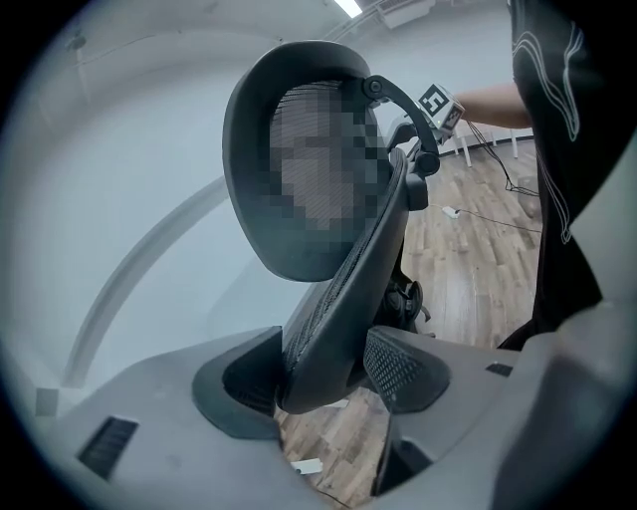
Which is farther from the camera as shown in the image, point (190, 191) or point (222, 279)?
point (222, 279)

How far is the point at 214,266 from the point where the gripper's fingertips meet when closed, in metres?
1.288

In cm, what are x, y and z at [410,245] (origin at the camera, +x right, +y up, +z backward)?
(89.3, 8.3, -136.2)

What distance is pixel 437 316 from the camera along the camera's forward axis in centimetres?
78.3

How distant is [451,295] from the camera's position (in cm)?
80.4

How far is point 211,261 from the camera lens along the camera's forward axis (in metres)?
1.051

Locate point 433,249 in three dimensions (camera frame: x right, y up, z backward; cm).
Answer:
(99.5, 3.8, -114.5)

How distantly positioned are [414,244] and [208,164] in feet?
6.433

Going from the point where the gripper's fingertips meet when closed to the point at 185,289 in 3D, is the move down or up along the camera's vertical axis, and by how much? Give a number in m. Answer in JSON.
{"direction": "down", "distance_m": 0.215}

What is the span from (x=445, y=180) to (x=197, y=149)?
297.8 cm

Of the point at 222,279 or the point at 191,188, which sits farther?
the point at 222,279

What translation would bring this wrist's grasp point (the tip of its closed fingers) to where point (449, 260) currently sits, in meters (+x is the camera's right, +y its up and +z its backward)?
(1.006, 0.001, -0.862)

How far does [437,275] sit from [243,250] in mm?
1594

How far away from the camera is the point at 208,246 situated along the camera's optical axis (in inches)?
40.63

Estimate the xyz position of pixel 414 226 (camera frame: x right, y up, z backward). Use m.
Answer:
(1.051, 0.305, -1.510)

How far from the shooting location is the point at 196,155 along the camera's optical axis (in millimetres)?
861

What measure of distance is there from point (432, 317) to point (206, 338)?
1686mm

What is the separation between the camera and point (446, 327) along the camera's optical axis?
0.700 metres

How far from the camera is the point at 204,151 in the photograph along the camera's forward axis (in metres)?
0.902

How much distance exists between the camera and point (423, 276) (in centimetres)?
105.0

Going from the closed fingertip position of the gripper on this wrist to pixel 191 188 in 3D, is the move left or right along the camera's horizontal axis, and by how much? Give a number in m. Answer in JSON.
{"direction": "left", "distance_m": 0.955}

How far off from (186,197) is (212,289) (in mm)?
728

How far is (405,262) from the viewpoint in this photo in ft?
4.147

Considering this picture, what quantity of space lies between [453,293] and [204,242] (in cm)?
184.9
